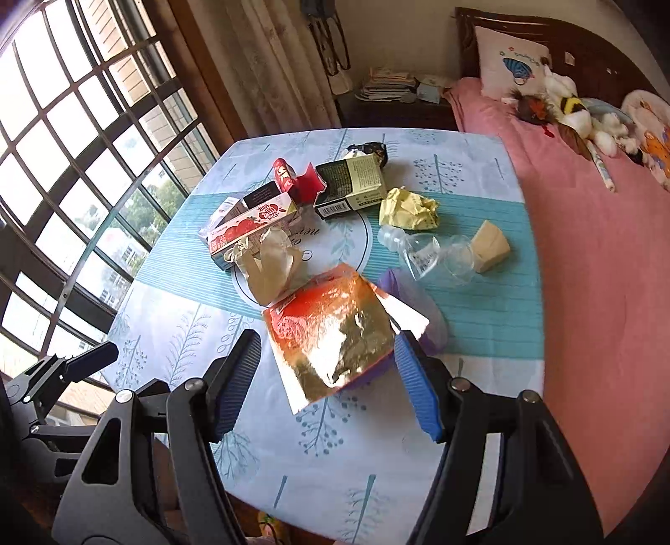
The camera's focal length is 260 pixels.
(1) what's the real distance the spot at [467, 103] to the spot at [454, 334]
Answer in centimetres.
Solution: 102.3 centimetres.
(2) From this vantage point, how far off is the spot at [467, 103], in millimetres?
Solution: 801 millimetres.
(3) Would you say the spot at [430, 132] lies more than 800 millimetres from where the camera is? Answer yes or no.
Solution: No.
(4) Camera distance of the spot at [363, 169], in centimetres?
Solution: 34.1 centimetres.
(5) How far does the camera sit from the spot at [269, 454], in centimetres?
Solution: 20.2 centimetres.
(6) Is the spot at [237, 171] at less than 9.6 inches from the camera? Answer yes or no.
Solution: No.
